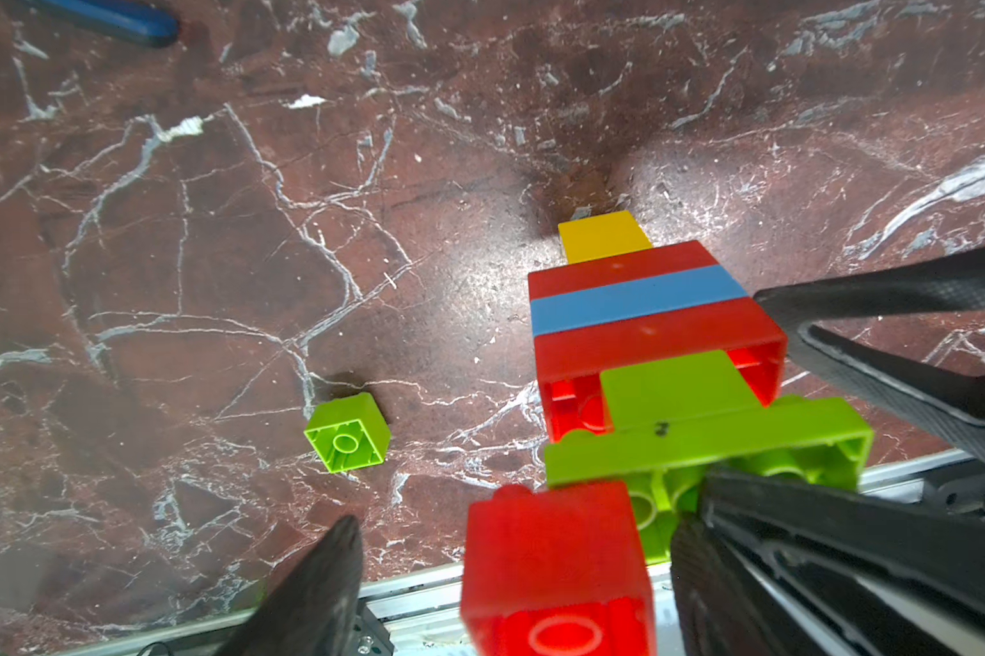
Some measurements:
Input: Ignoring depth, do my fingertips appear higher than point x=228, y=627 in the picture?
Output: Yes.
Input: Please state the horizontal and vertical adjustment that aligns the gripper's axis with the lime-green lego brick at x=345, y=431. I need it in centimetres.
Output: The gripper should go 9.1 cm to the left and 7.8 cm down.
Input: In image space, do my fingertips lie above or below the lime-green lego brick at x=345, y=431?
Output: The fingertips appear below the lime-green lego brick at x=345, y=431 in the camera image.
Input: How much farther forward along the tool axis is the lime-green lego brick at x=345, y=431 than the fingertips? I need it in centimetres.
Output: Roughly 10.9 cm ahead of the tips.
